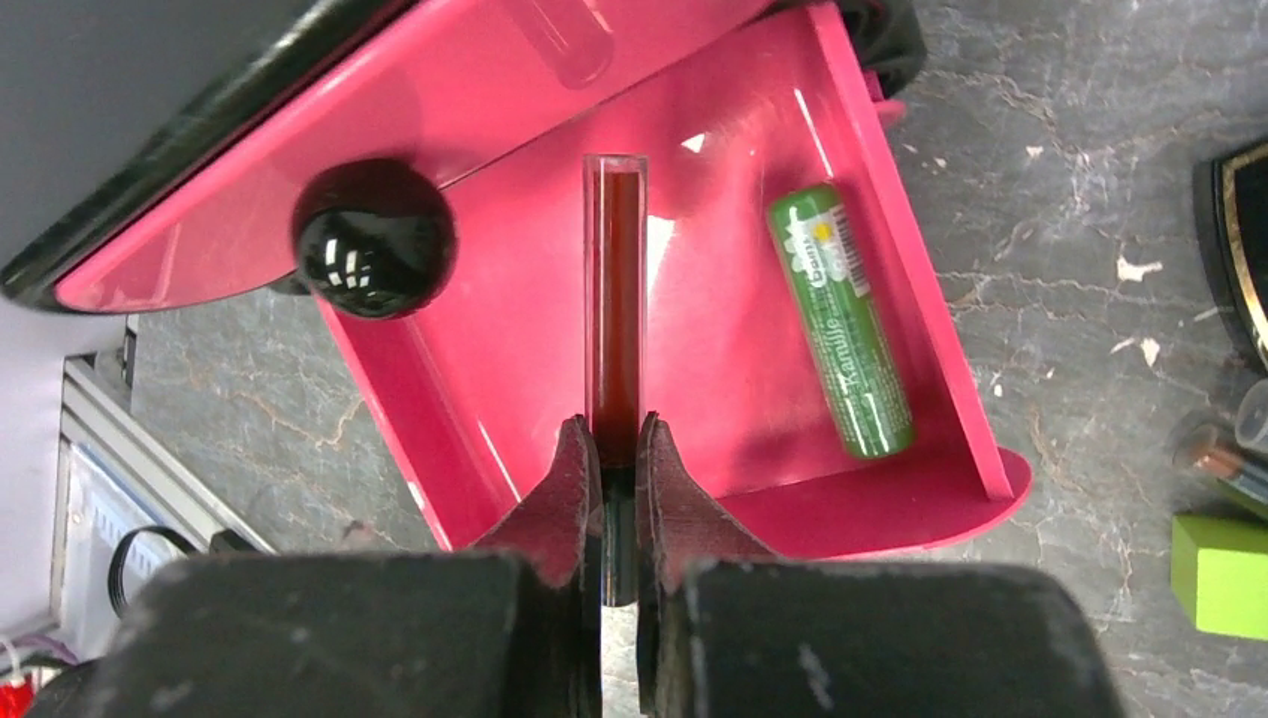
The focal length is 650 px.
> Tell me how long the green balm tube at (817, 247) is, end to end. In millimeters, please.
About 68 millimeters, I think.
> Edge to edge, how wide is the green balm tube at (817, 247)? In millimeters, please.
I'd estimate 17 millimeters.
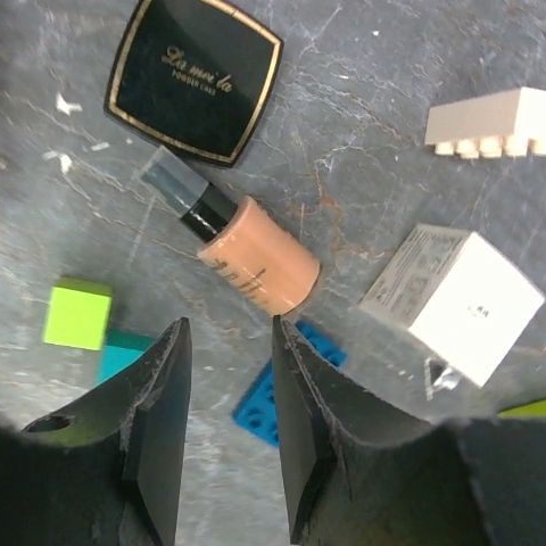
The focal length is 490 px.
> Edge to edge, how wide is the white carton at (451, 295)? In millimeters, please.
I'd estimate 71 millimeters.
